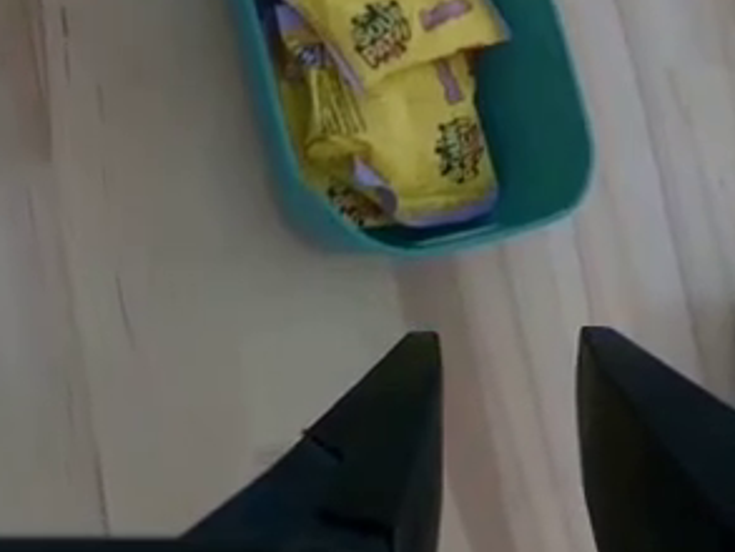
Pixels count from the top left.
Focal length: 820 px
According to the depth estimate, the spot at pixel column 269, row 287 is 0.286 metres from the camera.
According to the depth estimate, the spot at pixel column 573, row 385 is 0.334 metres from the camera.
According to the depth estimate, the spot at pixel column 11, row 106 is 0.258 metres from the camera.
